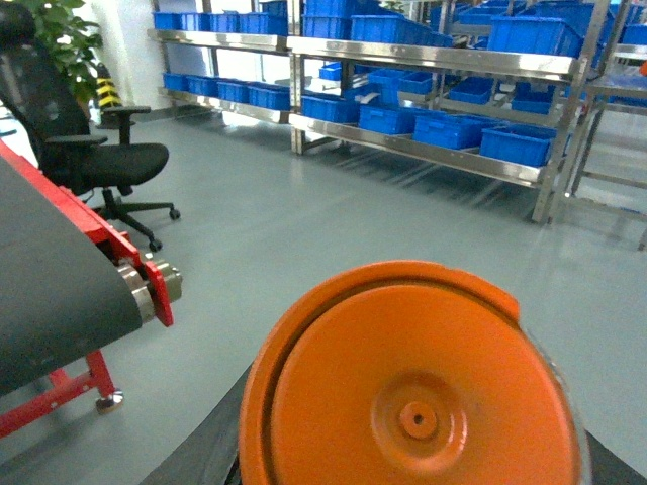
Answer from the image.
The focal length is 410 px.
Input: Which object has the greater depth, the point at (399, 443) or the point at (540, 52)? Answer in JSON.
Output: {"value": "point at (540, 52)"}
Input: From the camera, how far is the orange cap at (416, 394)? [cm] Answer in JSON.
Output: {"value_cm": 7.4}
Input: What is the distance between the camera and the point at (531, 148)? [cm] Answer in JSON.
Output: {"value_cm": 223.2}
